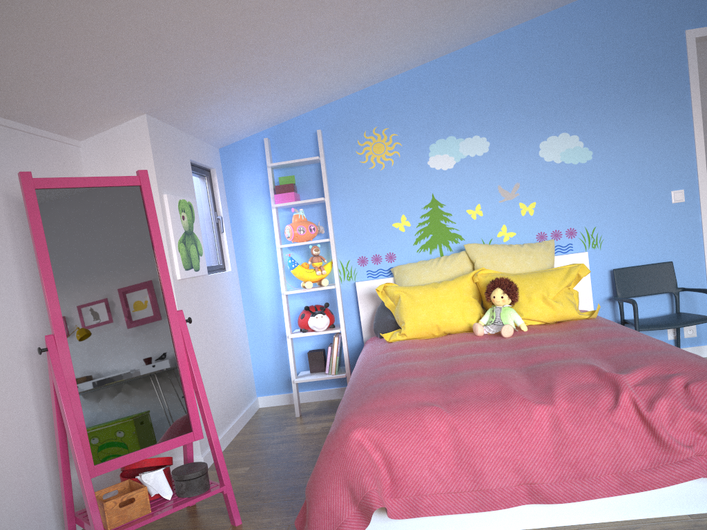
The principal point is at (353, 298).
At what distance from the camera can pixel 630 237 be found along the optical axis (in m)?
4.06

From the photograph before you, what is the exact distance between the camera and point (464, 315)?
351 centimetres

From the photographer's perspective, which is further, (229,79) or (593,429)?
(229,79)

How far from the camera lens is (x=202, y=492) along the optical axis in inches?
95.5

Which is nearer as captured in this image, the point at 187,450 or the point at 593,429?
the point at 593,429

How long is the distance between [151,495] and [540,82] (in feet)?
11.1

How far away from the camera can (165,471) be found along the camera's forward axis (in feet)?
8.14

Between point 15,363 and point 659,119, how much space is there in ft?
12.9

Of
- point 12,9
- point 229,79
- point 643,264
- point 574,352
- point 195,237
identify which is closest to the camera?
point 12,9

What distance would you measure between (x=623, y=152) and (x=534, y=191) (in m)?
0.62

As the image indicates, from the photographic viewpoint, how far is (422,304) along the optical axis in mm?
3551

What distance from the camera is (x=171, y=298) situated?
2531 millimetres

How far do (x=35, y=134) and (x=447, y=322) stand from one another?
227 cm

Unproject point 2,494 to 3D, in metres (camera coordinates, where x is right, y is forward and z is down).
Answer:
(-1.27, 2.21, 0.71)

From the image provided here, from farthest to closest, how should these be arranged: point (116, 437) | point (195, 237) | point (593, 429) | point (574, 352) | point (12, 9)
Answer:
point (195, 237) → point (574, 352) → point (116, 437) → point (593, 429) → point (12, 9)

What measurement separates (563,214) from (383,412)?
95.8 inches

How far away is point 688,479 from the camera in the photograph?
76.5 inches

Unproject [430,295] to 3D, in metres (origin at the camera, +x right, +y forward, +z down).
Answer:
(0.45, 3.56, -0.02)

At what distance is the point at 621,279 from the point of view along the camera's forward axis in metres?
4.02

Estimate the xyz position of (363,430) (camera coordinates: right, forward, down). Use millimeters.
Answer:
(36, 2185, 473)

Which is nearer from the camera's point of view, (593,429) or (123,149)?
(593,429)

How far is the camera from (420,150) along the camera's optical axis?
4.12m

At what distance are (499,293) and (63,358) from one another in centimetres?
219
